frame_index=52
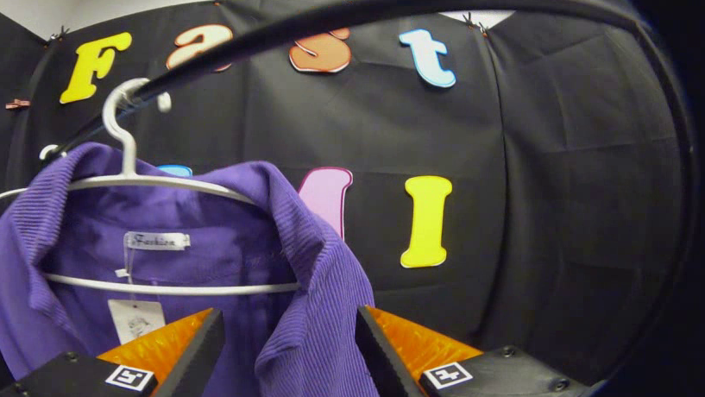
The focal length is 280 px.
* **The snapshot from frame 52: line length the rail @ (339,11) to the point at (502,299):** 108 cm
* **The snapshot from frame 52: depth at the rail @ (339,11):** 10 cm
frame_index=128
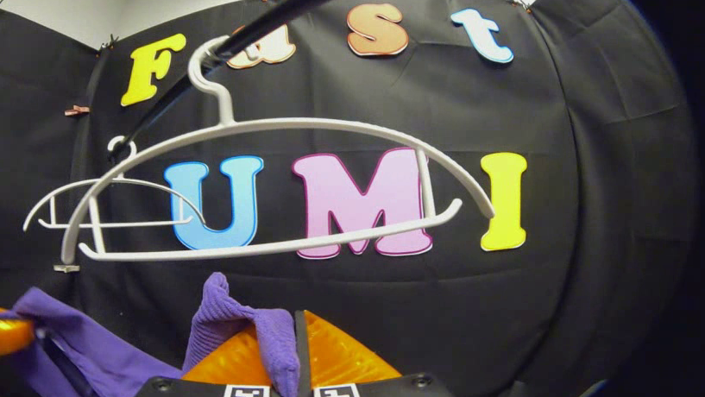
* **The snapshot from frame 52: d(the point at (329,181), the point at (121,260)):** 60 cm
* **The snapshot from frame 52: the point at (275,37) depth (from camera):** 11 cm
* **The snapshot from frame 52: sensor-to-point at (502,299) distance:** 86 cm
